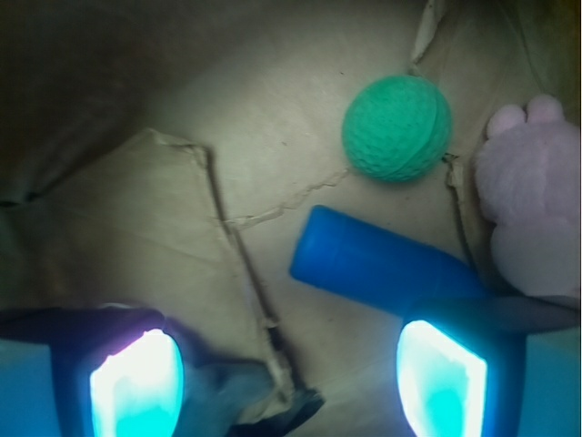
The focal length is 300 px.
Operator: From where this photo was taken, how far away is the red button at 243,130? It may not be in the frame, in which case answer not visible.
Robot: not visible
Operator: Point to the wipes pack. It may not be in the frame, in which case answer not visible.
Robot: not visible
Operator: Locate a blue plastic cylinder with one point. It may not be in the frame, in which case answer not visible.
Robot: 381,267
